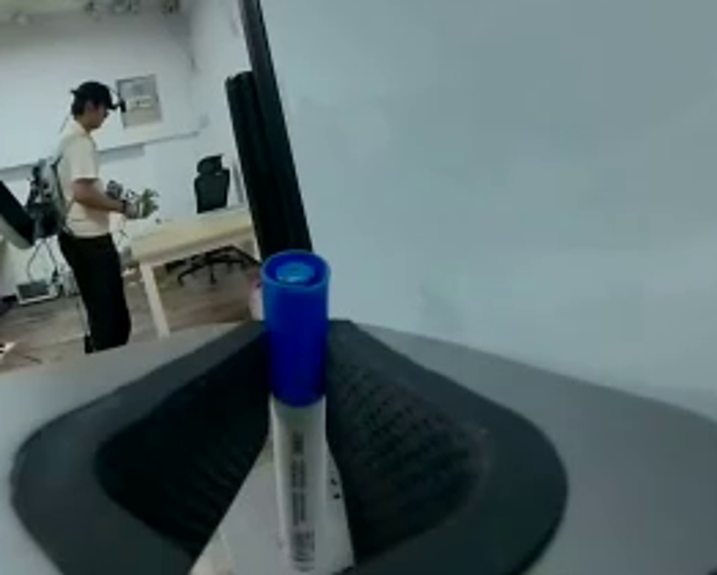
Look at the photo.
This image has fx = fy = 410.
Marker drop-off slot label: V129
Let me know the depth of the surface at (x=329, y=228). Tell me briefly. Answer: The depth at the surface at (x=329, y=228) is 15.9 centimeters.
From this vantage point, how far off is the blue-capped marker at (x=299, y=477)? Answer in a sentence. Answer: In this image, the depth of the blue-capped marker at (x=299, y=477) is roughly 14.2 centimeters.
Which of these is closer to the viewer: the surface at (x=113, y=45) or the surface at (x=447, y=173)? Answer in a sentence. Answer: Checking the surface at (x=113, y=45) against the surface at (x=447, y=173), the one with less depth is the surface at (x=447, y=173).
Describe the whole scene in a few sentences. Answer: In the foreground, two black gripper fingers hold a marker with a blue cap and a white body. A pale, plain surface fills the right side of the view. At the left, a person in a dark cap, light shirt and dark trousers stands by a light wooden table, with a black office chair behind it.
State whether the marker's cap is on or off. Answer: The cap is on.
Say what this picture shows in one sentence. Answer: A gripper with dark textured fingers holds a blue-capped marker in a room where a person stands near a light wooden table.
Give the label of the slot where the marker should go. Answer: V129
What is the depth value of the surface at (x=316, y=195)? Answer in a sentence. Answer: Along the camera's viewing axis, the surface at (x=316, y=195) is 15.9 centimeters out.
